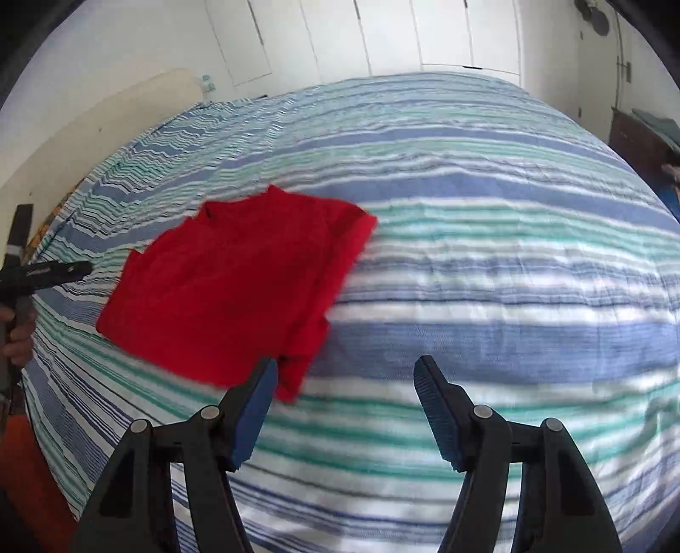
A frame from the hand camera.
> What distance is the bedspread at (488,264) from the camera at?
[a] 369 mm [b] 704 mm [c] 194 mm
[c] 194 mm
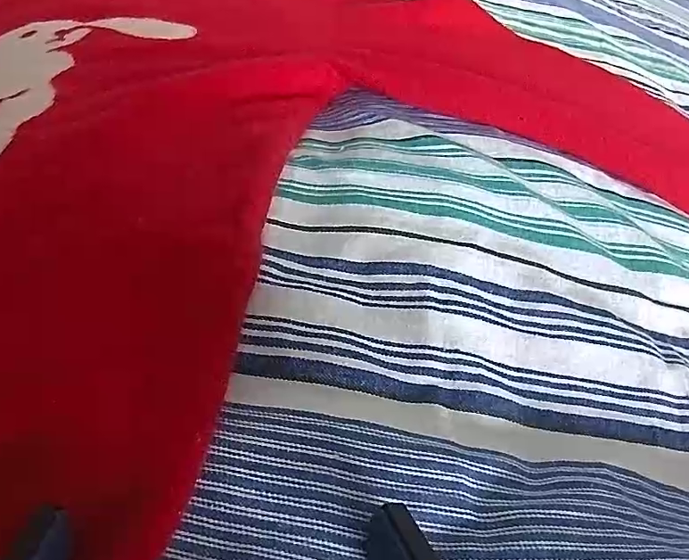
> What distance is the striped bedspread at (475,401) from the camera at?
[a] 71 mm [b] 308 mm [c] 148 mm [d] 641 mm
[c] 148 mm
